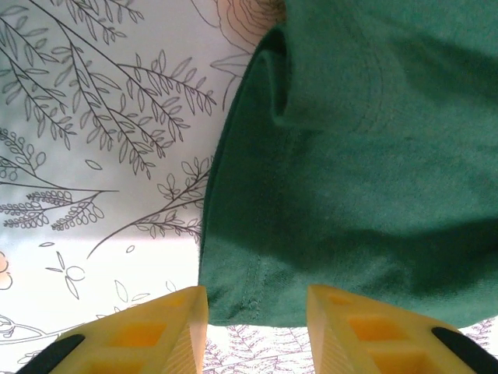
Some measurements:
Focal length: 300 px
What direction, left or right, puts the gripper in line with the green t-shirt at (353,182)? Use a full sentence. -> The green t-shirt at (353,182) lies to the gripper's right.
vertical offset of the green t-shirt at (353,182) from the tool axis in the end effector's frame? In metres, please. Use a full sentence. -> The TCP, moving up or down in the gripper frame to center on the green t-shirt at (353,182), needs to go 0.024 m up.
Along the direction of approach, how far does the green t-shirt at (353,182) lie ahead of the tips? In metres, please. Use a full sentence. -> To be level with the green t-shirt at (353,182), the gripper must still advance 0.034 m.
